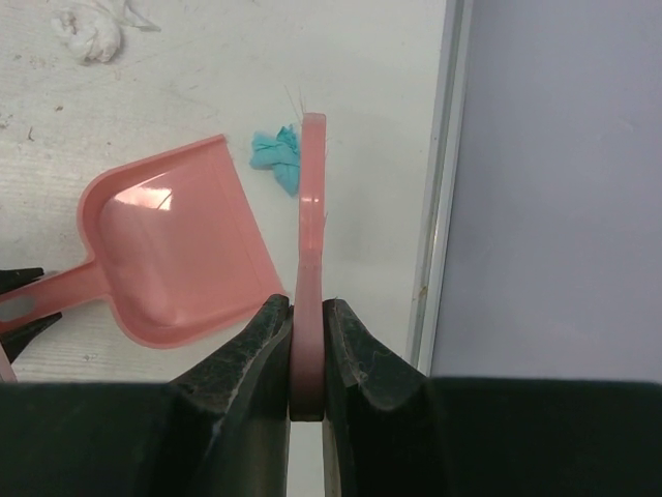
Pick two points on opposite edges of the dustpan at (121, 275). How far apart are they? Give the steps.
Physical span ≈ 12.9 cm
Opposite edges: (88, 188), (149, 346)
Span in the image = √((149 - 88)² + (346 - 188)²) = 169 px
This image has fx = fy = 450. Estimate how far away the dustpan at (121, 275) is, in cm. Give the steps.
Depth = focal length × physical span / span in the image = 450 × 12.9 / 169 = 34.3 cm
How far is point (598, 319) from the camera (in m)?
0.290
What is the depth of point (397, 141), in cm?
40.9
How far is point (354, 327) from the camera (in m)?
0.108
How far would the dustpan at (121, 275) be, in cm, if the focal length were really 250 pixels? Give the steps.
Depth = focal length × physical span / span in the image = 250 × 12.9 / 169 = 19.1 cm
